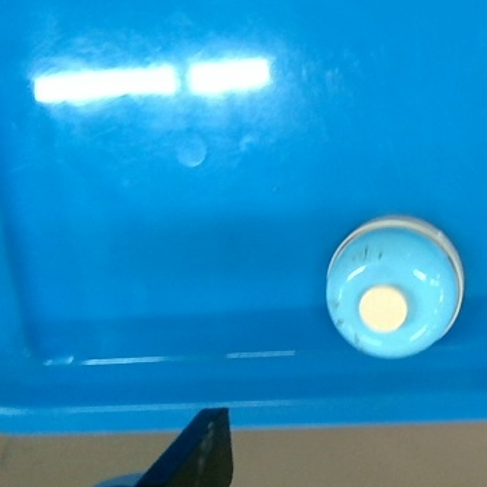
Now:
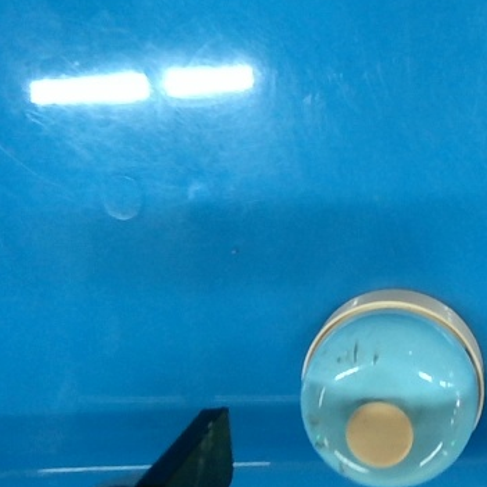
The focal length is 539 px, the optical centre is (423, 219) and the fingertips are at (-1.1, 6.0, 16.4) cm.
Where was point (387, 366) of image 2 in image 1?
[389, 263]
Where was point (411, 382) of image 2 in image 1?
[406, 273]
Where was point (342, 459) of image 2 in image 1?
[355, 330]
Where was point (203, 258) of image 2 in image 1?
[253, 194]
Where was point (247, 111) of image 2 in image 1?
[283, 83]
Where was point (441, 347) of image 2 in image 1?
[430, 251]
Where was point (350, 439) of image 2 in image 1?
[362, 312]
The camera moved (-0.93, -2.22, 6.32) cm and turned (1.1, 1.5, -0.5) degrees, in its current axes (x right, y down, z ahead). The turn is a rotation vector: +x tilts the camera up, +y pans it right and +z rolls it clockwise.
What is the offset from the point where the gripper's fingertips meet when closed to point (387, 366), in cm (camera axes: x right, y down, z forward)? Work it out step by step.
In image 1: (389, 263)
Lens distortion: small
With the camera's turn undone = (389, 263) rotated by (-1.1, -1.5, 0.5) degrees = (374, 273)
Shift in y = 273 − 366 = -93 px
Pixels from centre = 273 − 219 = 54 px
Depth = (focal length × move down − pixels from centre × move ahead) ÷ shift = (539 × (-2.22) − 54 × 6.32) ÷ (-93) = (-1196.58 − 341.28) ÷ (-93) = -1537.86 ÷ (-93) = 16.5 cm
Right of the camera = (x − centre x) × depth ÷ focal length = (387 − 423) × 16.5 ÷ 539 = -1.1 cm
Down from the camera = (y − centre y) × depth ÷ focal length = (366 − 219) × 16.5 ÷ 539 = 4.5 cm
Offset = (right, down, depth) − fingertips = (-1.1, 4.5, 16.5) − (-1.1, 6.0, 16.4) = (0.0, -1.5, 0.1) cm
Between the fingers? maybe
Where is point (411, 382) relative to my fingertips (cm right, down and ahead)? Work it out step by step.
In image 1: (406, 273)
Lens distortion: small
With the camera's turn undone = (406, 273) rotated by (-1.1, -1.5, 0.5) degrees = (391, 283)
Shift in y = 283 − 382 = -99 px
Pixels from centre = 283 − 219 = 64 px
Depth = (focal length × move down − pixels from centre × move ahead) ÷ shift = (539 × (-2.22) − 64 × 6.32) ÷ (-99) = (-1196.58 − 404.48) ÷ (-99) = -1601.06 ÷ (-99) = 16.2 cm
Right of the camera = (x − centre x) × depth ÷ focal length = (411 − 423) × 16.2 ÷ 539 = -0.4 cm
Down from the camera = (y − centre y) × depth ÷ focal length = (382 − 219) × 16.2 ÷ 539 = 4.9 cm
Offset = (right, down, depth) − fingertips = (-0.4, 4.9, 16.2) − (-1.1, 6.0, 16.4) = (0.7, -1.1, -0.2) cm
Between the fingers? maybe
